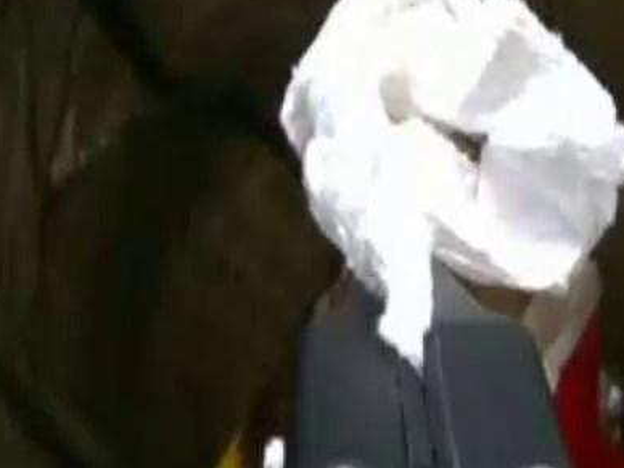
the surface at x=4, y=338 camera range (cm): 24.2
the surface at x=383, y=147 z distance from camera (cm): 12.8
point-to-point distance the surface at x=240, y=343–the surface at x=4, y=338 (cm): 11.3
the surface at x=357, y=168 camera range (cm): 12.7
true distance the surface at x=238, y=73 to the surface at x=357, y=168 (cm): 16.8
